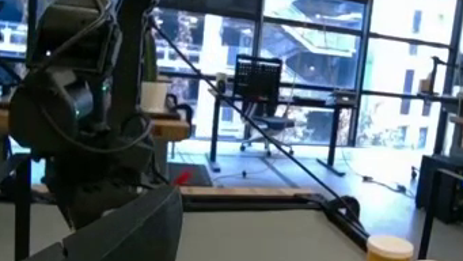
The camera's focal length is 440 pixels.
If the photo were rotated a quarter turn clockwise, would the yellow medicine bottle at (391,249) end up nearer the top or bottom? Bottom.
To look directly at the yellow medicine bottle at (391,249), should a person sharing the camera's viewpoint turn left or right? Right.
